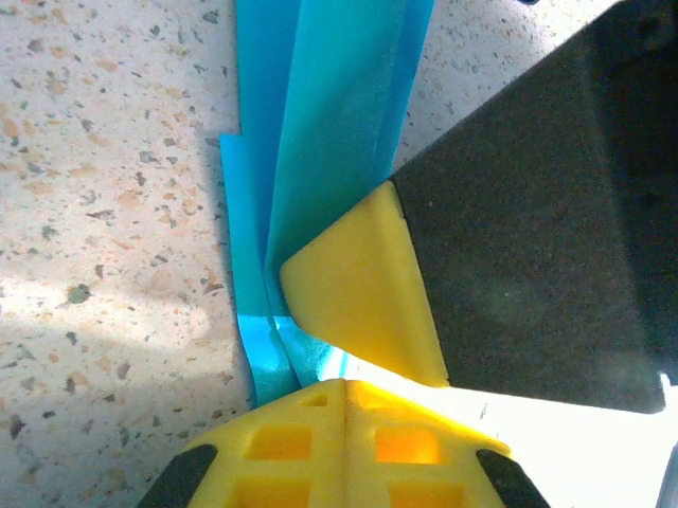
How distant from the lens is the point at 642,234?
2.43 inches

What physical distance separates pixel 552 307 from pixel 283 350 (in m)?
0.055

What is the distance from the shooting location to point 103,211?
7.9cm

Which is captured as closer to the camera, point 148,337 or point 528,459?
point 148,337

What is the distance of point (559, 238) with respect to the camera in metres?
0.060

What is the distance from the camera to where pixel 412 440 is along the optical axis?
7.2cm

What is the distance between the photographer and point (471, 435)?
2.64 inches

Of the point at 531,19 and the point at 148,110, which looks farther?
the point at 531,19

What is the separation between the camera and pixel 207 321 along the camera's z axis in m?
0.086

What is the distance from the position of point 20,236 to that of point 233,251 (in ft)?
0.124

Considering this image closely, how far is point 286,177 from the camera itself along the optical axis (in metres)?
0.093

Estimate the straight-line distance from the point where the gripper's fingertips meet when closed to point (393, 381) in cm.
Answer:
2.0

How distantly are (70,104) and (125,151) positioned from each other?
1.3cm

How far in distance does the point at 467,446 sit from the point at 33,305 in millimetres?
77

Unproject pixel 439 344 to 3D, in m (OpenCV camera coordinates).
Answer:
(0.016, 0.015, 0.066)

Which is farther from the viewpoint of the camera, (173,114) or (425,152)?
(173,114)

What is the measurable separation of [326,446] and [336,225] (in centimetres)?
3.6

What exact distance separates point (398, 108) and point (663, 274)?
0.079 meters

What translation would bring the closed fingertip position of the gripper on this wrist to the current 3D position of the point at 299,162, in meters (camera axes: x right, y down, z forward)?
(-0.010, -0.055, 0.002)

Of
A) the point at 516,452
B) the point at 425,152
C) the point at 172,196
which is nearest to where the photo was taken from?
the point at 425,152

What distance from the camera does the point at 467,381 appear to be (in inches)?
2.61

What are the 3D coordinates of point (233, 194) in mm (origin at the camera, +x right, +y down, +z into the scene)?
(-24, -13, 93)

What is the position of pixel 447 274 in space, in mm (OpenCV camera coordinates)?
(17, 3, 64)

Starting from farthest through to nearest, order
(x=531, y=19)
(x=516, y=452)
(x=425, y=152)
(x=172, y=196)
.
1. (x=531, y=19)
2. (x=516, y=452)
3. (x=172, y=196)
4. (x=425, y=152)

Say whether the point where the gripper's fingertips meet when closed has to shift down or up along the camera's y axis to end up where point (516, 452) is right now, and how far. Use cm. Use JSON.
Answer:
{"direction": "down", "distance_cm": 2.8}

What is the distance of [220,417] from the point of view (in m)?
0.084

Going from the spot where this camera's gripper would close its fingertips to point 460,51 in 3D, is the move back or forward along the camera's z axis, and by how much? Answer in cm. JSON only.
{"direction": "forward", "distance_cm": 5.7}
